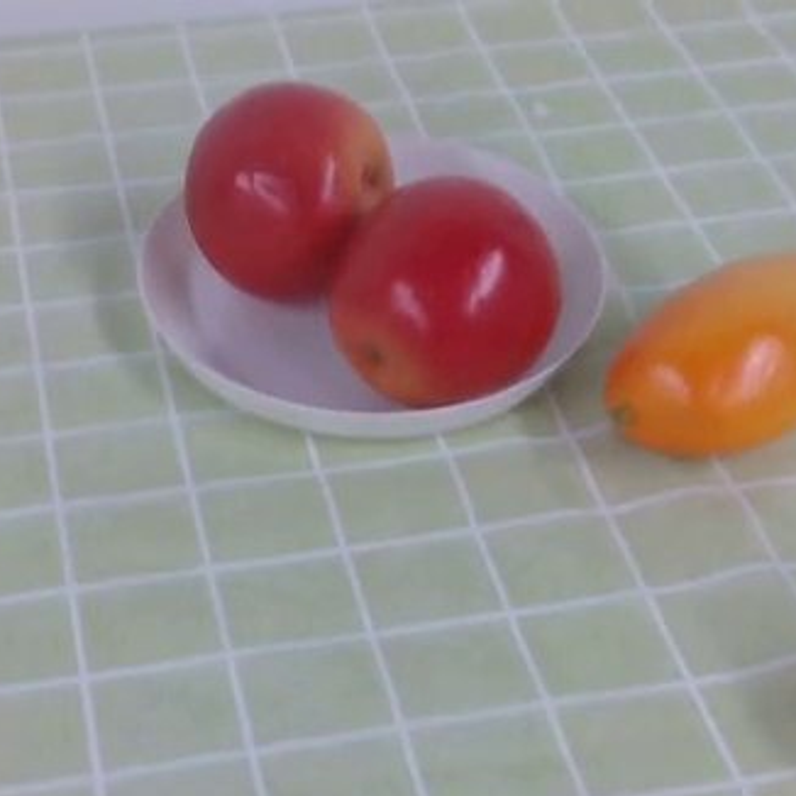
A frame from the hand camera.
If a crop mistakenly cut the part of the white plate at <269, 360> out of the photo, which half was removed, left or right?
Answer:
left
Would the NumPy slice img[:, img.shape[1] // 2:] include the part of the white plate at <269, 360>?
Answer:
no
